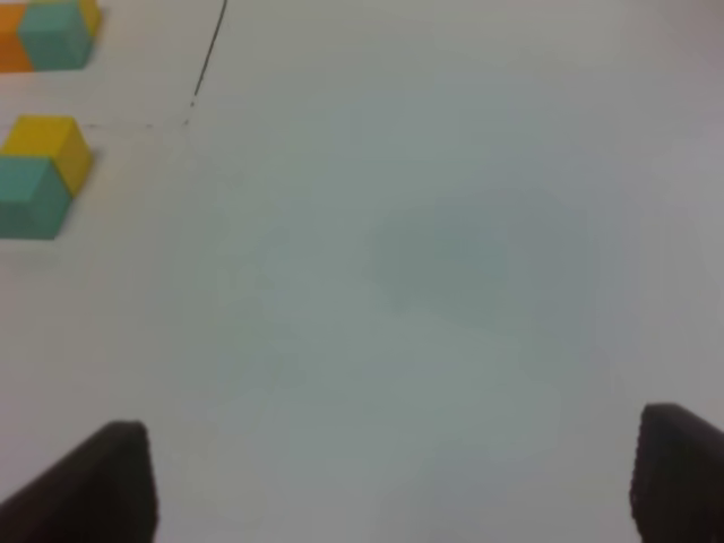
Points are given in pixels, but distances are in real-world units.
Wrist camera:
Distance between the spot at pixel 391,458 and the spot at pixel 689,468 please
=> Approx. 0.265 m.
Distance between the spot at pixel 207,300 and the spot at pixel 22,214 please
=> Approx. 0.125 m.
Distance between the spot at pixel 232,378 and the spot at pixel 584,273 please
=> Approx. 0.219 m.
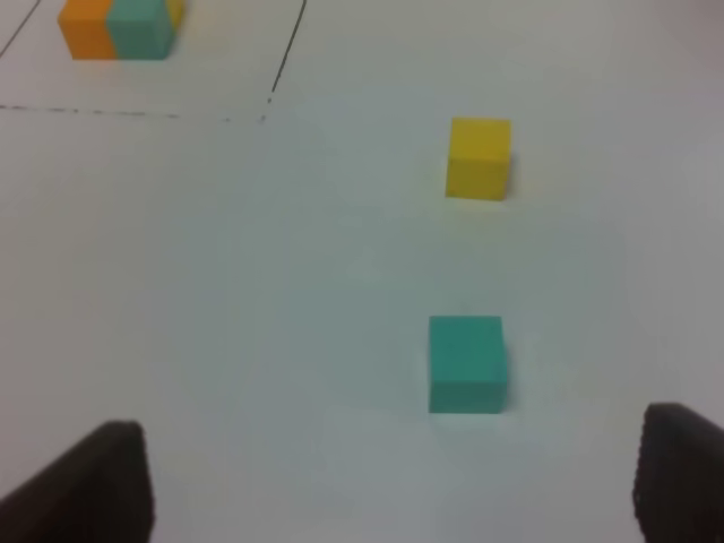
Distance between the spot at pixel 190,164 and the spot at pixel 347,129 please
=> Approx. 0.116 m.
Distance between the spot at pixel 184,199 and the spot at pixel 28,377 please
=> Approx. 0.149 m.
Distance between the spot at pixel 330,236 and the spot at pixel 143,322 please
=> Approx. 0.126 m.
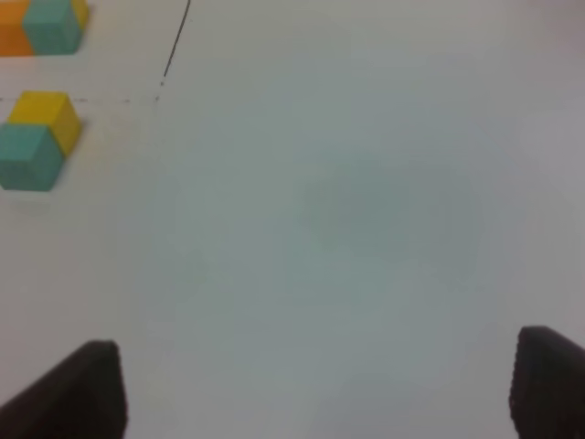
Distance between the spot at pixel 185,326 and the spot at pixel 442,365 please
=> Approx. 0.167 m.
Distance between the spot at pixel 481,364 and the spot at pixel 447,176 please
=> Approx. 0.160 m.
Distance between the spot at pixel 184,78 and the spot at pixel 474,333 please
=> Approx. 0.344 m.
